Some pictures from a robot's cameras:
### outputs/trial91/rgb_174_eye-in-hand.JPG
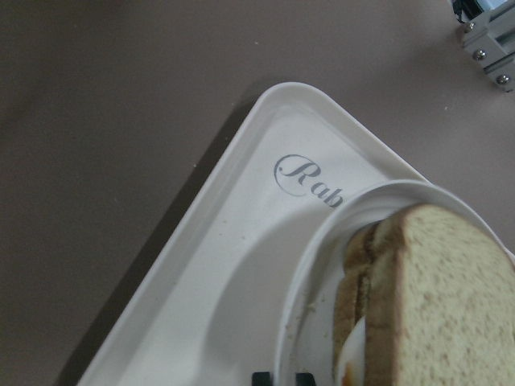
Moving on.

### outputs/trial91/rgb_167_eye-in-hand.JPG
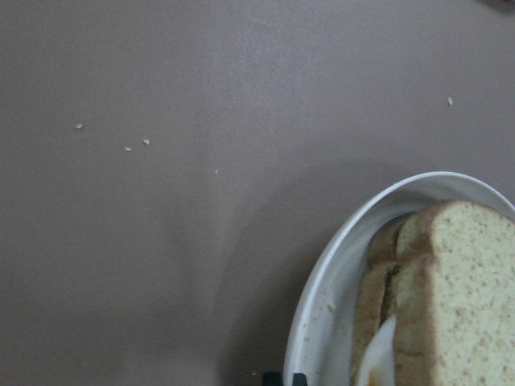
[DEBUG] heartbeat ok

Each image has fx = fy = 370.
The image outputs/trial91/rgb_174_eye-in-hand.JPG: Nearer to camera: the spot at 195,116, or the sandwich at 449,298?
The sandwich at 449,298
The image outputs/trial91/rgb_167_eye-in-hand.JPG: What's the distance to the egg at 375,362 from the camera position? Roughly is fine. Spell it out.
Fifteen centimetres
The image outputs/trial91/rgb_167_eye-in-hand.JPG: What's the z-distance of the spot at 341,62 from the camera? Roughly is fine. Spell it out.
Twenty-three centimetres
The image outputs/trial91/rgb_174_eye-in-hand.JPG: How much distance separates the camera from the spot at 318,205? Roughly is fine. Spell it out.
Twenty-two centimetres
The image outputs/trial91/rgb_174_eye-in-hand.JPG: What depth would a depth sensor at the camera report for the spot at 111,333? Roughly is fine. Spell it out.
Fifteen centimetres
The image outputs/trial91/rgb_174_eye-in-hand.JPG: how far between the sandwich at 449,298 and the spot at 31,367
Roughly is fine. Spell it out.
Seventeen centimetres
